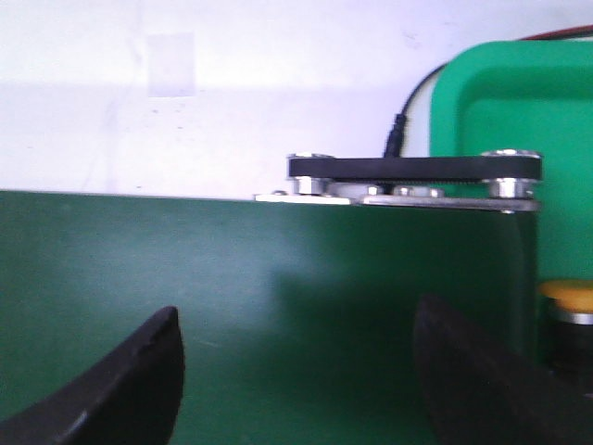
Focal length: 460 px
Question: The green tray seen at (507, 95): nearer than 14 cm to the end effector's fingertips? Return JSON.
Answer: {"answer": false}

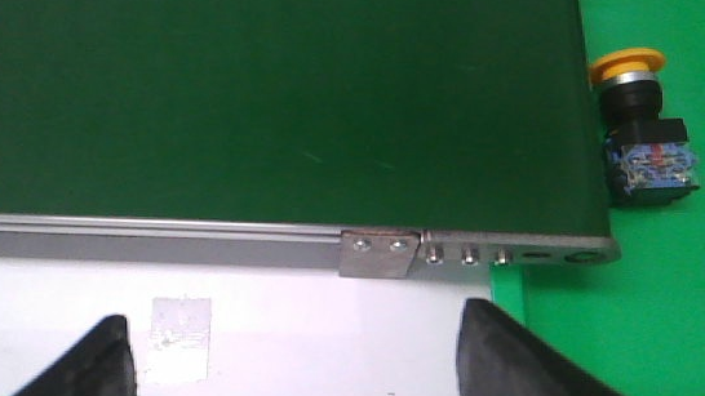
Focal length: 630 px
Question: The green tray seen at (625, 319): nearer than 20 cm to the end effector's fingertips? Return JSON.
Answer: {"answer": false}

